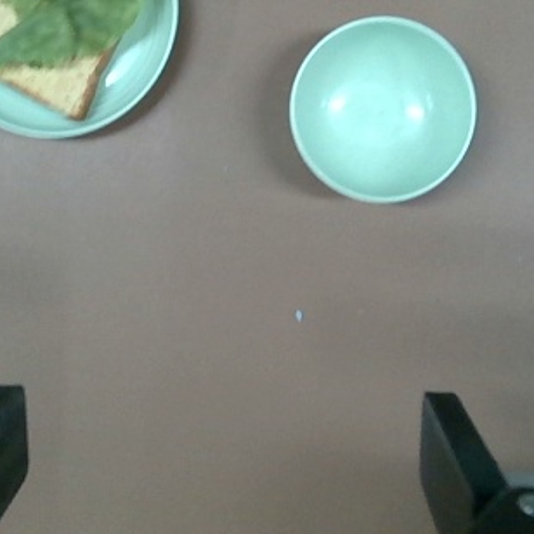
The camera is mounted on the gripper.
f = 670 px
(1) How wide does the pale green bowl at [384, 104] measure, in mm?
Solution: 136 mm
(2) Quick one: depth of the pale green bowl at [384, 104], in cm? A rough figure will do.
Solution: 53 cm
